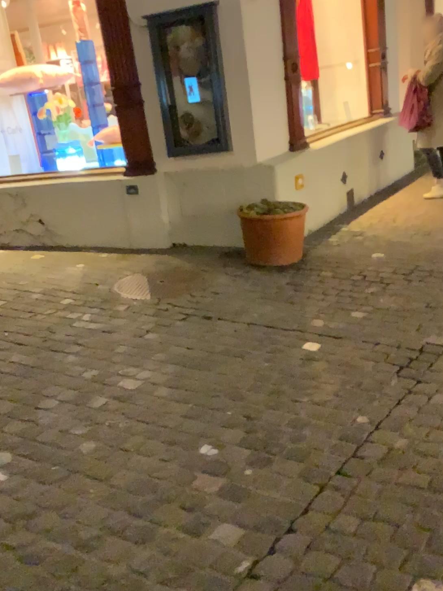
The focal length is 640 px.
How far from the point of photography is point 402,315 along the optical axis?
3.59 meters

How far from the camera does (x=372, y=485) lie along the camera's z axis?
2168 mm

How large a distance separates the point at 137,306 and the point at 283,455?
196cm

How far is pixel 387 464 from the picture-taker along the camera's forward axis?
2279 mm

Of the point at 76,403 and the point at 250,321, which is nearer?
the point at 76,403

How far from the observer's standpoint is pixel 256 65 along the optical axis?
488 cm

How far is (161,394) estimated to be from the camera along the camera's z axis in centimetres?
292

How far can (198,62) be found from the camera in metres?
4.83

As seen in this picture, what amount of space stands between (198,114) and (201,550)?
12.3ft

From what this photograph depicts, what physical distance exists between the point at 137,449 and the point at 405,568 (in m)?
1.13

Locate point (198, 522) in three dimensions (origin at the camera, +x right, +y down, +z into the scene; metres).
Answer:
(-0.07, 0.74, 2.06)

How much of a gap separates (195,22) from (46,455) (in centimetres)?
354

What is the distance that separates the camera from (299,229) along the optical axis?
4.71m

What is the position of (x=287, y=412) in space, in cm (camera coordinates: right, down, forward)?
(28, 50, 270)

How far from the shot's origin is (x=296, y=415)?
2.67 m

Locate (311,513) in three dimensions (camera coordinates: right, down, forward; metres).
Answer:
(0.29, 0.70, 2.06)

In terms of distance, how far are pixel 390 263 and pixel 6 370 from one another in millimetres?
2701

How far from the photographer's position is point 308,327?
3535 mm

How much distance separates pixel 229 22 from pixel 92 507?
3.80 m
